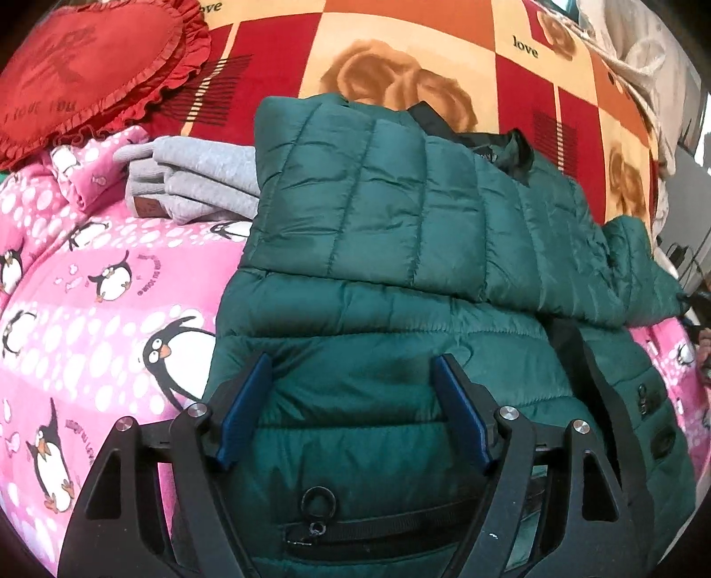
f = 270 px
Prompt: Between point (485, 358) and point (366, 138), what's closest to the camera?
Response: point (485, 358)

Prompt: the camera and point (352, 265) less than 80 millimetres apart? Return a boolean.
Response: false

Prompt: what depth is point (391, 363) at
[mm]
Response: 117 millimetres

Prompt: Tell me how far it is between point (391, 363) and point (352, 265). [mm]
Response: 56 millimetres

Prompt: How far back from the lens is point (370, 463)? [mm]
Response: 88 millimetres

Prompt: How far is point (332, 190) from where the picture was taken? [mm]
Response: 164 millimetres

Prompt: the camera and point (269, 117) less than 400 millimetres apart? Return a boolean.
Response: true

